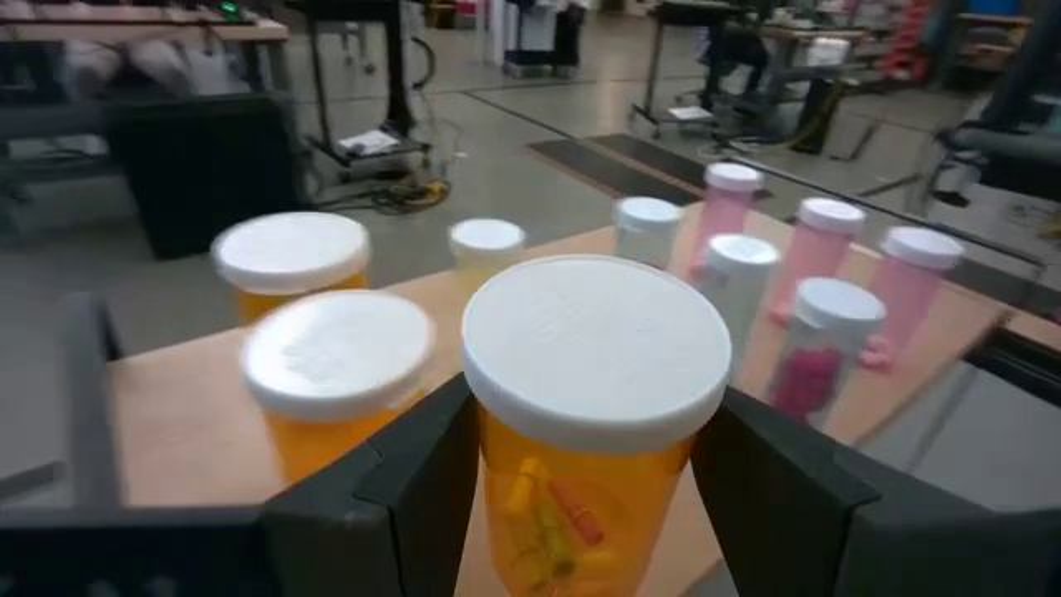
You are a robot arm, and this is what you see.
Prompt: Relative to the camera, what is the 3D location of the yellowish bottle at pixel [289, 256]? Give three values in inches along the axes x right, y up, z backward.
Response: (-3.0, 0.6, -6.5)

